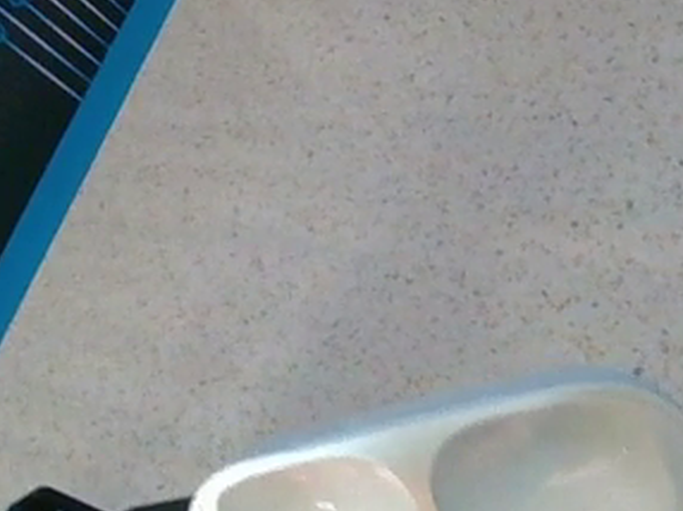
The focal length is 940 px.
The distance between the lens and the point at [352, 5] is 25.3 inches.
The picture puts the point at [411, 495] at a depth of 4.1 inches.
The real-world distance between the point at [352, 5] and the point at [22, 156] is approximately 12.3 inches.
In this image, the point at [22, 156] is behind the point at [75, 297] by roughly 4.2 inches.
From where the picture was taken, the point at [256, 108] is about 25.4 inches away.
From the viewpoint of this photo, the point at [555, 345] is 17.2 inches away.
